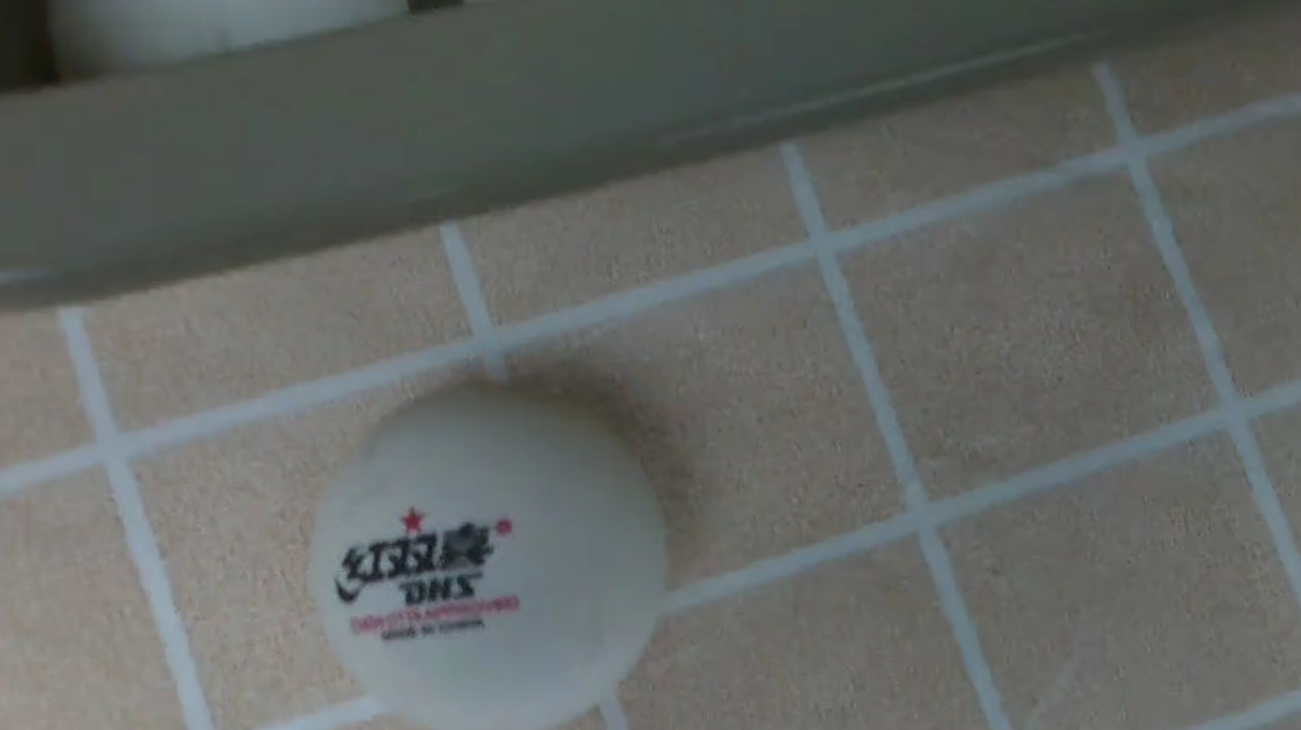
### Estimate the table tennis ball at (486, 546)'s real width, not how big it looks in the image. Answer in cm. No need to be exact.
4 cm.

